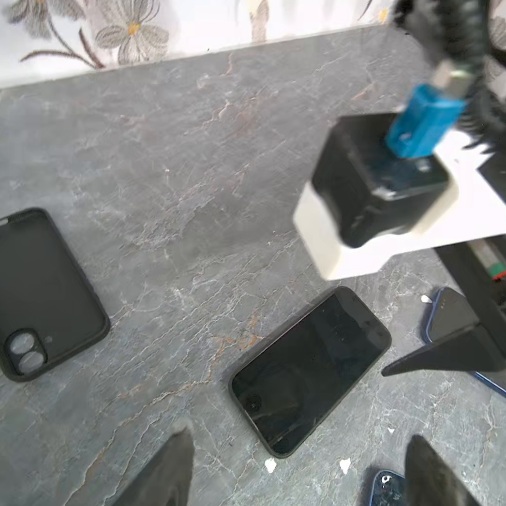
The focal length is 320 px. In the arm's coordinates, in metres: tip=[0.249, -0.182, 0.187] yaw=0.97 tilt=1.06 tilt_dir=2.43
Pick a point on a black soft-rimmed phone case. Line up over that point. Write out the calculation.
Black soft-rimmed phone case: at (28, 286)
Spot straight below the gripper: (249, 477)
Error right in the image ≈ -0.199 m
Error up in the image ≈ 0.131 m
Image right, in the arm's axes = (cos(yaw), sin(yaw)) = (cos(0.97), sin(0.97)) = (0.565, 0.825)
Image up, in the arm's axes = (-sin(yaw), cos(yaw)) = (-0.825, 0.565)
Move = error right × image right + error up × image up = -0.199 × (0.565, 0.825) + 0.131 × (-0.825, 0.565) = (-0.221, -0.090) m
Goal = tip + move = (0.249, -0.182) + (-0.221, -0.090) = (0.028, -0.272) m
Length of the move = √((-0.221)² + (-0.090)²) = 0.239 m
Already lined up (within 0.02 m)? 0.239 ≥ 0.02, so no
